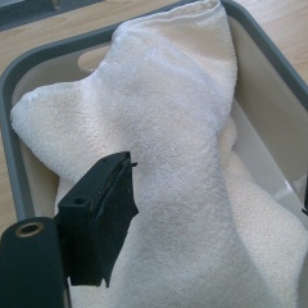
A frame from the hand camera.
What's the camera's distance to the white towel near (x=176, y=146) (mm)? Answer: 146 millimetres.
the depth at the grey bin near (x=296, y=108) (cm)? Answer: 18.7 centimetres.
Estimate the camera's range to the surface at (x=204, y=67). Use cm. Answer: 22.2 centimetres.
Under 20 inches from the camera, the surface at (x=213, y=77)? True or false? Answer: True.
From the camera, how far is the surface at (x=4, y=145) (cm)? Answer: 18.7 centimetres.
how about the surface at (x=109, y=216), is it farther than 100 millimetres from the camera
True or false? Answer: False.
